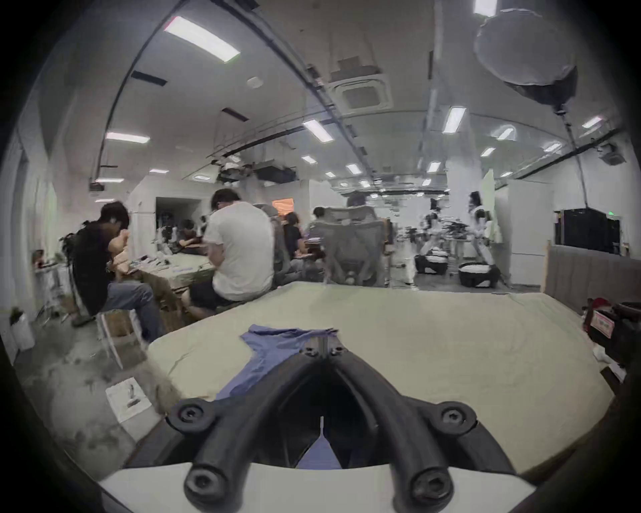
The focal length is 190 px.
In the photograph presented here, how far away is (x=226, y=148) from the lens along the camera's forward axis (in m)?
5.717

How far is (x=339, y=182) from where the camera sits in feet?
26.857

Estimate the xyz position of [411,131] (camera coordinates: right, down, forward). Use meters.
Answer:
(3.419, -4.767, 5.692)

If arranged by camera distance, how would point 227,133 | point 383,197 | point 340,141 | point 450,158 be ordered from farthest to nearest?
point 383,197 > point 340,141 > point 227,133 > point 450,158

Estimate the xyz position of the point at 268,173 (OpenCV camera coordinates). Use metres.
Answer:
(-1.957, -3.143, 6.517)

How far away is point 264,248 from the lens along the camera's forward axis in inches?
48.24

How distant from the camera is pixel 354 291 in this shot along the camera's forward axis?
1200mm

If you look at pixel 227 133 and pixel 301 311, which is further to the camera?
pixel 227 133

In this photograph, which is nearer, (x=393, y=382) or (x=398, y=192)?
(x=393, y=382)

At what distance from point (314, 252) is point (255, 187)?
22.100ft

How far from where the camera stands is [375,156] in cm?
748.7

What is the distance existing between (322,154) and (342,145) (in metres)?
1.062

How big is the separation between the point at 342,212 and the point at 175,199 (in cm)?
666.6

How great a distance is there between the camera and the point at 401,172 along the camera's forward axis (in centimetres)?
730.4

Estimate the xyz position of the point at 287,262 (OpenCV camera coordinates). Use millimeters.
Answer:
(-320, 48, 1809)

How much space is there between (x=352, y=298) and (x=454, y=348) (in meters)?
0.647

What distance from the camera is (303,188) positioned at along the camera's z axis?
7.218 meters

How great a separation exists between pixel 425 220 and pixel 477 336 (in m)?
3.550

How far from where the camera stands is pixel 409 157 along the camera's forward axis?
6909 millimetres

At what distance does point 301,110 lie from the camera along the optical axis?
4.639 m

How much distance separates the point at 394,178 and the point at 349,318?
816.8 centimetres

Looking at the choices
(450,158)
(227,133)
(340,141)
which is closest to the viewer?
(450,158)

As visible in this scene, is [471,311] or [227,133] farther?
[227,133]
